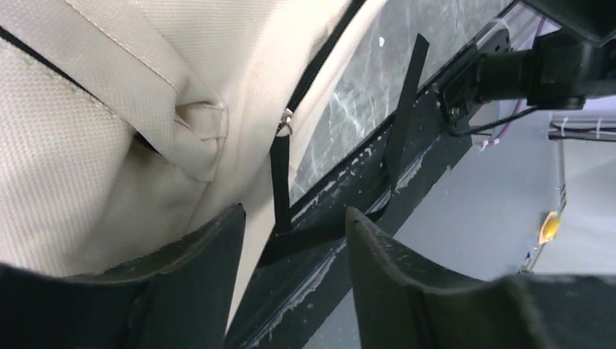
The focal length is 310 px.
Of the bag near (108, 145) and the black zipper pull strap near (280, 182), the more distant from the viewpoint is the black zipper pull strap.
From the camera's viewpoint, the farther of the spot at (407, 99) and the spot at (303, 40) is the spot at (407, 99).
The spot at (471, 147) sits forty-six centimetres from the camera.
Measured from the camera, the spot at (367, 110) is thirty-two centimetres away.
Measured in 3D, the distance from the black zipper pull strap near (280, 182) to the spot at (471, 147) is thirty-nine centimetres.
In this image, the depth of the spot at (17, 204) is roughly seven centimetres.
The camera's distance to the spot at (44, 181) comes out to seven centimetres.
